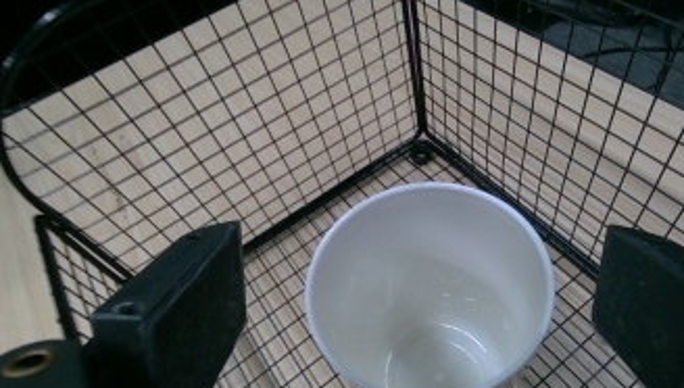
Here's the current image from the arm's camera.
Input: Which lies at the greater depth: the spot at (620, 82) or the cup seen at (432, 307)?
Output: The more distant is the spot at (620, 82).
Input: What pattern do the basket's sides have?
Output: The sides have a grid pattern made of thin dark wires.
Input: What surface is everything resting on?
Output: Everything rests on a light wood-grain surface.
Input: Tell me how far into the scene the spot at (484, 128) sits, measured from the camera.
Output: Somewhere near 309mm.
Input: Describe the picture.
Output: A gripper's two dark jaws are positioned on either side of an empty white cup inside a black wire basket.
